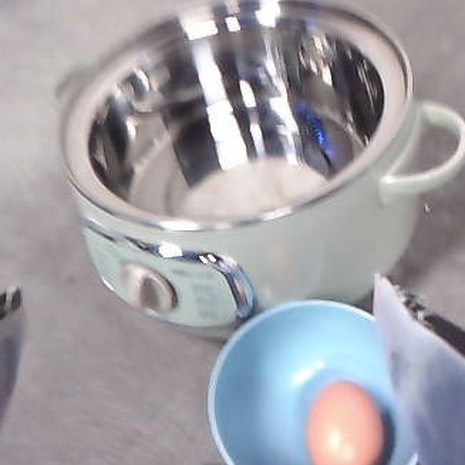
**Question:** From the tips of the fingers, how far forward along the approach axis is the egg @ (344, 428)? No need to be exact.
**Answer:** 0.17 m.

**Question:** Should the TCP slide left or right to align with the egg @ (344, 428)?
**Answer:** Pretty sure it's right.

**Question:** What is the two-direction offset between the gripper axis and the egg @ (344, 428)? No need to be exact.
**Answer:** Move 0.08 m to the right and 0.18 m down.

